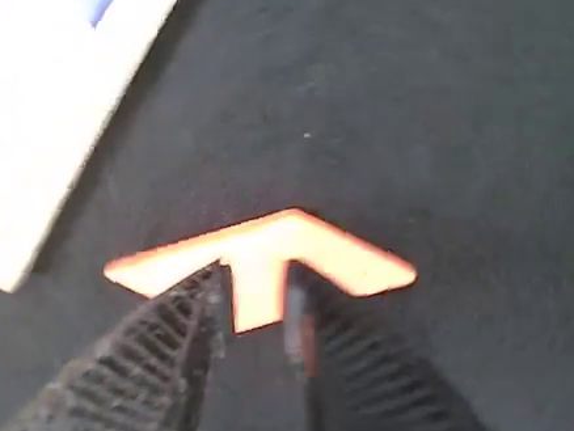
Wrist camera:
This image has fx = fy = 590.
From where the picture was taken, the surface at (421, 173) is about 6.1 in away.
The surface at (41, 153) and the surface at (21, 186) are 0.4 in apart.
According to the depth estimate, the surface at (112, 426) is 3.4 in from the camera.
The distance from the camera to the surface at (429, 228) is 6.2 in.
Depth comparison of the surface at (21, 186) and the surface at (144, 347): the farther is the surface at (21, 186).
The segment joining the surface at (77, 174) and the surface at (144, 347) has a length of 2.4 in.
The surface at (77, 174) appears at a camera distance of 5.7 in.
